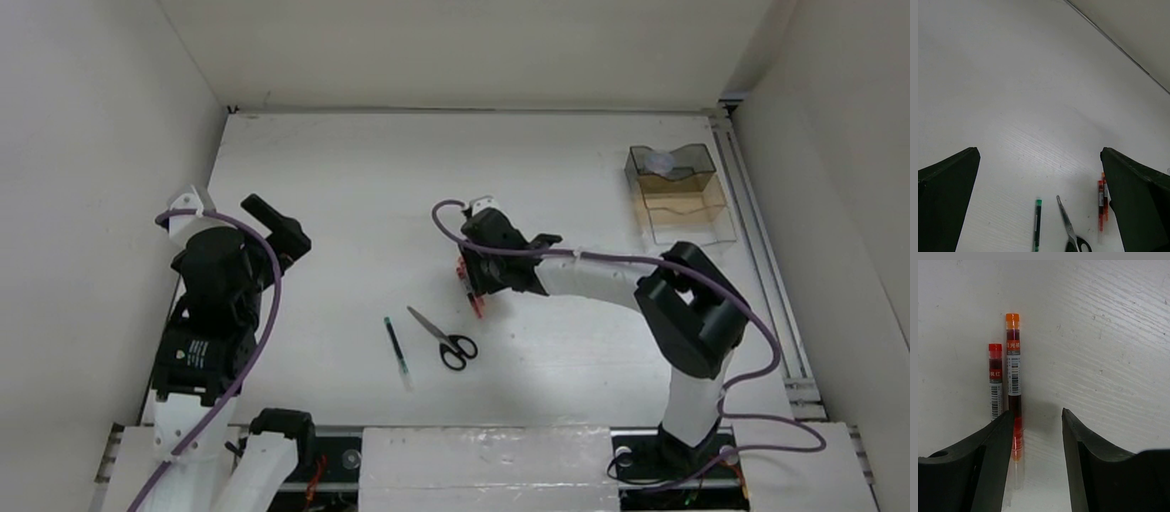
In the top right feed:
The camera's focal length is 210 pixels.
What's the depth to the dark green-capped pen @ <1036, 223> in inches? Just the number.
15.6
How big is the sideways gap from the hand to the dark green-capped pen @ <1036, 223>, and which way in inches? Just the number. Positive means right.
-0.6
